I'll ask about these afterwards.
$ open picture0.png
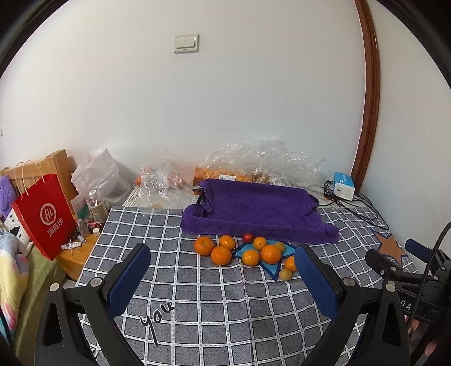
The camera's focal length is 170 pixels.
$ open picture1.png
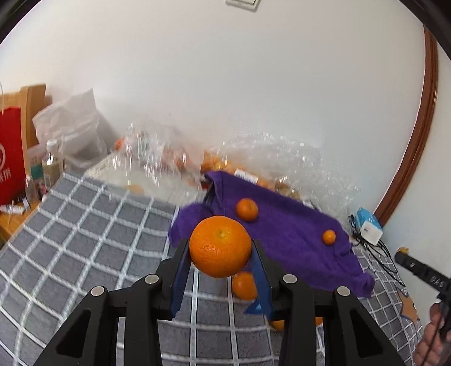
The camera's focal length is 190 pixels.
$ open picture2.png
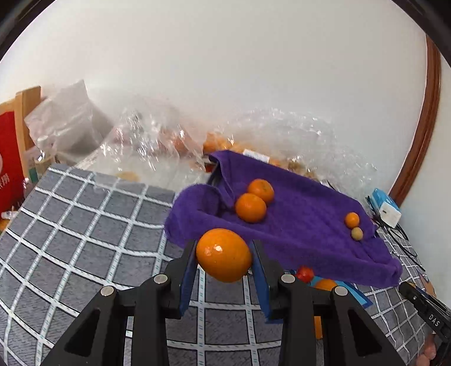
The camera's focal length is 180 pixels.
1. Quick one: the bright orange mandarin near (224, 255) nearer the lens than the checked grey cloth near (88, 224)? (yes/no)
Yes
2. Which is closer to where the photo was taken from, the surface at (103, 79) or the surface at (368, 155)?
The surface at (103, 79)
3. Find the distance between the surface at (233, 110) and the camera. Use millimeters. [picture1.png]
Roughly 473 millimeters
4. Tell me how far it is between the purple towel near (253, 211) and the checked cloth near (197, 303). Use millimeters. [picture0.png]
Roughly 290 millimeters
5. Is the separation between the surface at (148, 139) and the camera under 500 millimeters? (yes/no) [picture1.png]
Yes
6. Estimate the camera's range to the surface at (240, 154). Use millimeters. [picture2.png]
Roughly 339 millimeters
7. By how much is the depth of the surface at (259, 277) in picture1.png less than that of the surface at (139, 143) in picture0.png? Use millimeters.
534 millimeters
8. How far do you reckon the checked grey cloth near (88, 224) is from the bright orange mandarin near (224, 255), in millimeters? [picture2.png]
Roughly 156 millimeters
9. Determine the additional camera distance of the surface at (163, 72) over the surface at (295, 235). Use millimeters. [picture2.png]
Roughly 155 millimeters
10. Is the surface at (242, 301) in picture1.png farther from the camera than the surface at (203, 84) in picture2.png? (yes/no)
No
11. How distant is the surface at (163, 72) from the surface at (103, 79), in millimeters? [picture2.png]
Roughly 202 millimeters
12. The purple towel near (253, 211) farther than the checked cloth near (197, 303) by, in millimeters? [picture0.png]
Roughly 226 millimeters
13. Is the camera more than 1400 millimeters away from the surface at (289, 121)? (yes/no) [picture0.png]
No
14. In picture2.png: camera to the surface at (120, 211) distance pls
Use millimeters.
Roughly 179 millimeters
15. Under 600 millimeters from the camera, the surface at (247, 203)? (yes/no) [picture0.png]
Yes
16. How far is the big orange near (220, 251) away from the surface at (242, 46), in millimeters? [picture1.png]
Roughly 502 millimeters
